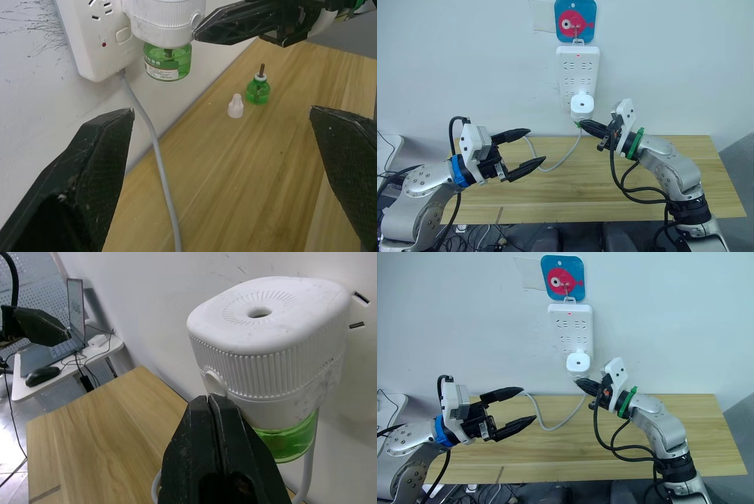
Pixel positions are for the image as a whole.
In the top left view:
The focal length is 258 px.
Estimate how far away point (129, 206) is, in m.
0.323
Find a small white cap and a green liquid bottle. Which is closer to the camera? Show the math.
Small white cap: at (235, 105), depth ≈ 42.7 cm
Green liquid bottle: at (167, 59), depth ≈ 21.2 cm
Comparison: 21.2 < 42.7
Answer: green liquid bottle
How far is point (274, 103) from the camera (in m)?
0.468
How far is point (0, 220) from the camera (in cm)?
22.0
